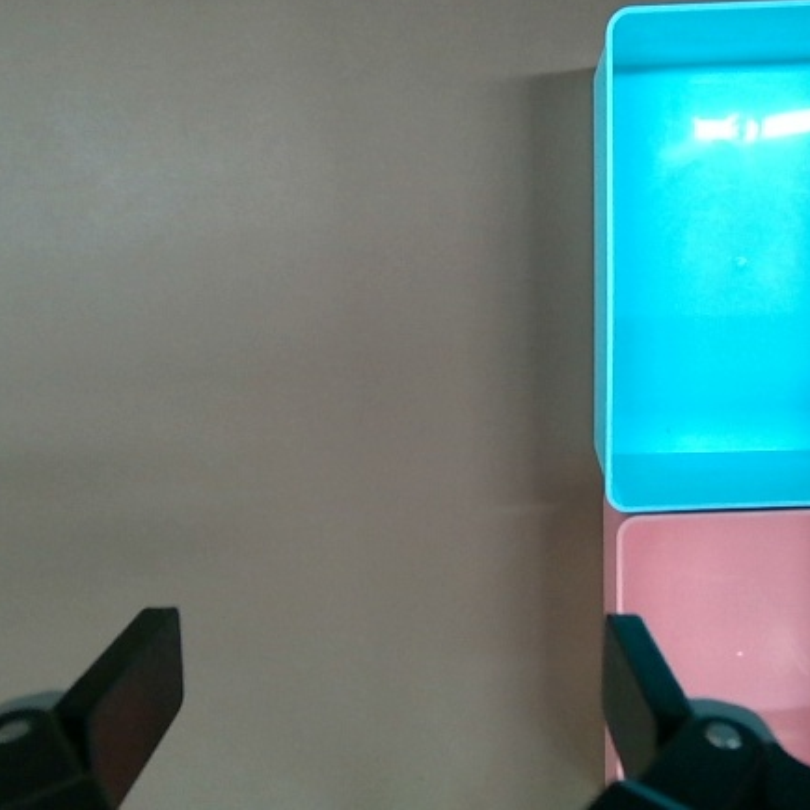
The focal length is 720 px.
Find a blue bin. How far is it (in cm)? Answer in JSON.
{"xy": [796, 149], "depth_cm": 53.9}
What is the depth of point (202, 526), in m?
0.596
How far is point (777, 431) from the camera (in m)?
0.573
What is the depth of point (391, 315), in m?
0.565
